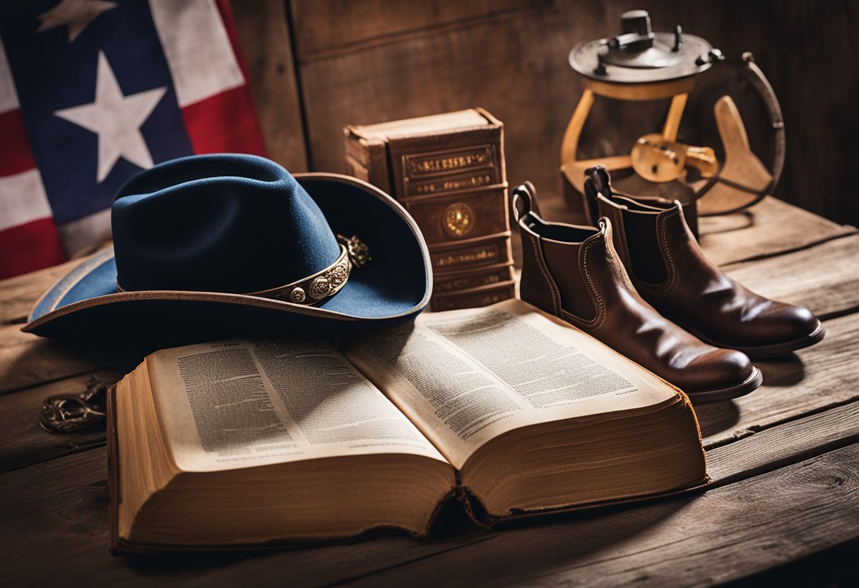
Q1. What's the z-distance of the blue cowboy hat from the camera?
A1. Around 1.115 m.

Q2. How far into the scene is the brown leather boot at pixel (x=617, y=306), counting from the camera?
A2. Roughly 1.163 m.

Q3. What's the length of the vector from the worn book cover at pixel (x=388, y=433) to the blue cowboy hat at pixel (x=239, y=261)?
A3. They're about 0.221 m apart.

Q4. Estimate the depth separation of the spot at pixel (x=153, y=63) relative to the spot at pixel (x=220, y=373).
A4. Around 0.519 m, I think.

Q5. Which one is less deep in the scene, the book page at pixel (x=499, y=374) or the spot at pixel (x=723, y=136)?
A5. It's the book page at pixel (x=499, y=374).

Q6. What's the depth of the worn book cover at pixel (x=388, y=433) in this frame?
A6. 0.993 m or so.

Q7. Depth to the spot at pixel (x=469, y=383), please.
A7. Estimated at 1.057 m.

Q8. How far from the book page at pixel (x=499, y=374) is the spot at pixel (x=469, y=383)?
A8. About 0.030 m, straight-line.

